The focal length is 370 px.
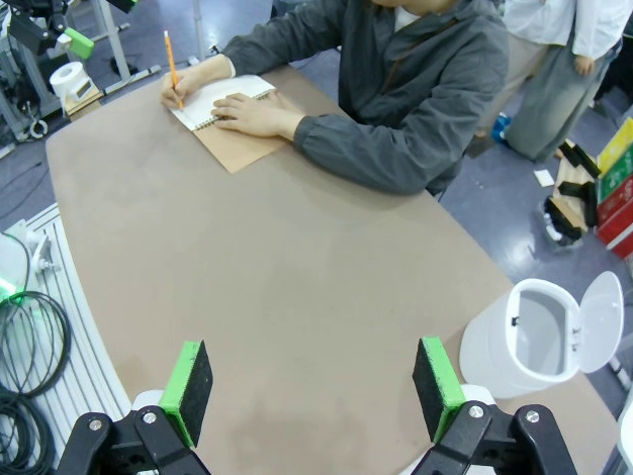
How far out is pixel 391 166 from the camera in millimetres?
577

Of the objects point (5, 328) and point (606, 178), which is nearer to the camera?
point (5, 328)

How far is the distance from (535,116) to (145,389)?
2.167 meters

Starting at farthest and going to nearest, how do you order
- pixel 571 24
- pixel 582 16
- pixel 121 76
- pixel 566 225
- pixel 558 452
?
pixel 121 76 > pixel 566 225 > pixel 571 24 > pixel 582 16 > pixel 558 452

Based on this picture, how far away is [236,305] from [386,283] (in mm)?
228

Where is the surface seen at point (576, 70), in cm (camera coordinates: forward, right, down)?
(124.6, 118.2, -77.2)

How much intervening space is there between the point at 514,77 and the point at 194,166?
1.587 meters

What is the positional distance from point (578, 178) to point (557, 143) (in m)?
0.372

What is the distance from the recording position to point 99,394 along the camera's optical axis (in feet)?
1.806

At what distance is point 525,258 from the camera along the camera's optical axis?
1.669m

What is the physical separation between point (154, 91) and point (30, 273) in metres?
0.503

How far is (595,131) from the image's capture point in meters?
2.380

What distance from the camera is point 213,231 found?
57.4cm

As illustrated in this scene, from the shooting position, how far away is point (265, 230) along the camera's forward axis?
1.911 ft

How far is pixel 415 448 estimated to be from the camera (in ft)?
1.400

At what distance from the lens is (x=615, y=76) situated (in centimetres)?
245.0

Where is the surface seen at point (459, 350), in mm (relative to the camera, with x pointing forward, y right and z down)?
(502, 214, 167)

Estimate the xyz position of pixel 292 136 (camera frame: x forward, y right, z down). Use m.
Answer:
(0.643, -0.043, -0.181)

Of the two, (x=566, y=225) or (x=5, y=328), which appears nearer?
(x=5, y=328)

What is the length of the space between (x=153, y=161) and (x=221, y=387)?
434mm

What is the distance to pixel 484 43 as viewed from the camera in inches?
20.37

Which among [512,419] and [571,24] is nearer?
[512,419]

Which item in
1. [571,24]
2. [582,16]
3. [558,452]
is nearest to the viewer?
[558,452]
